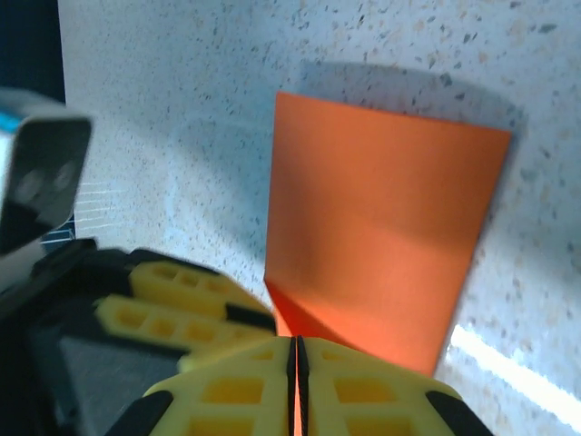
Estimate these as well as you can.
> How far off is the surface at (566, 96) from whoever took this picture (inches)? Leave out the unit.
3.7
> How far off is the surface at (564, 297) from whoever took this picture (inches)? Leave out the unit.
3.9
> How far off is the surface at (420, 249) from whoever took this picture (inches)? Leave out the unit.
5.1
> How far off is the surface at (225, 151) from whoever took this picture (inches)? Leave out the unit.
8.8
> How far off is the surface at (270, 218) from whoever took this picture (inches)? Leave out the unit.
7.6
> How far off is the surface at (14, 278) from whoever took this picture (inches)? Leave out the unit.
5.1
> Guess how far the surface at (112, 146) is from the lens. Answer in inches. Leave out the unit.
15.9
